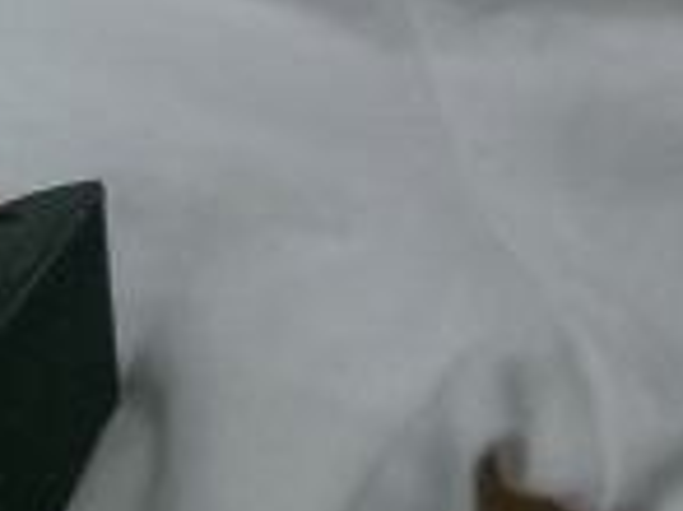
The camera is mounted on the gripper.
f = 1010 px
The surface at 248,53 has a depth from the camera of 105 millimeters.
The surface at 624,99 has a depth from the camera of 100 millimeters.
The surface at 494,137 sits 101 millimeters from the camera.
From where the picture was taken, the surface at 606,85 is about 100 millimeters away.
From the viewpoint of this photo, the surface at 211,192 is 99 millimeters away.
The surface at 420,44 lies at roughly 104 millimeters from the camera.
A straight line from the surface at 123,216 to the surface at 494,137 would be 38 millimeters long.
